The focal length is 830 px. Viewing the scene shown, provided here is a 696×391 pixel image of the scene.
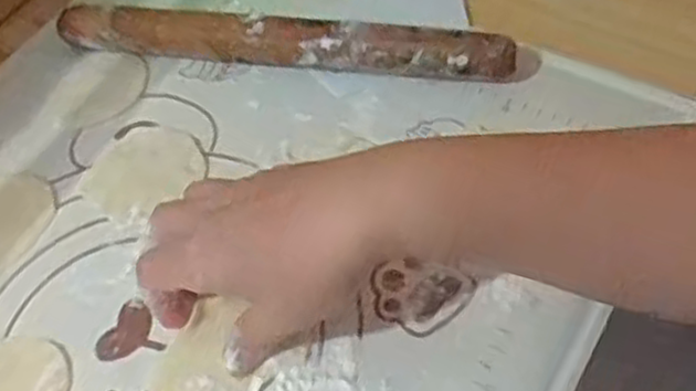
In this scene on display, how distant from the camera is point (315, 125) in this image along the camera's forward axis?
46.9cm

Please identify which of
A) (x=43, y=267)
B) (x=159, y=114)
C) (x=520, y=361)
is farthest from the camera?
(x=159, y=114)

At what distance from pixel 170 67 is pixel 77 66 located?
59 mm

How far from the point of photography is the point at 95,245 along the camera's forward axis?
1.485 feet

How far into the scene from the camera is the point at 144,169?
46.6cm

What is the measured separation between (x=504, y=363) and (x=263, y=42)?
23.0cm

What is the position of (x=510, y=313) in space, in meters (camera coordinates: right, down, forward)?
(0.077, 0.056, 0.392)

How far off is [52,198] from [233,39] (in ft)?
0.441

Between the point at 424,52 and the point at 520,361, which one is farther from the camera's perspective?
the point at 424,52

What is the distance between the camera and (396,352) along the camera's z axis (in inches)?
15.38

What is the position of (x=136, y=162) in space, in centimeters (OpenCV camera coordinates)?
(-11.6, -1.8, 47.0)

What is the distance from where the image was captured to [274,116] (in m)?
0.478

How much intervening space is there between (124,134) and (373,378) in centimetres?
21.5

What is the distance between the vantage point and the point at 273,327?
355 millimetres

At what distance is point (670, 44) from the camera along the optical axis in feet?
1.574

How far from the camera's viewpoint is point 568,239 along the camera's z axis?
0.340m

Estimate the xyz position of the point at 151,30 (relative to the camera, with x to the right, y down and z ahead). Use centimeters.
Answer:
(-11.8, -10.0, 50.9)

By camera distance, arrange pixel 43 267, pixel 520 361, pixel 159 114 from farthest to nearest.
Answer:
pixel 159 114, pixel 43 267, pixel 520 361

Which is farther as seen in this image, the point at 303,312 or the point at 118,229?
the point at 118,229

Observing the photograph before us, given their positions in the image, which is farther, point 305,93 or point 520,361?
point 305,93

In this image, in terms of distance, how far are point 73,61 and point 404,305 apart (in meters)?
0.267

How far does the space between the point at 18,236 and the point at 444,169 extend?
252mm

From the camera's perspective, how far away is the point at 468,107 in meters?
0.464
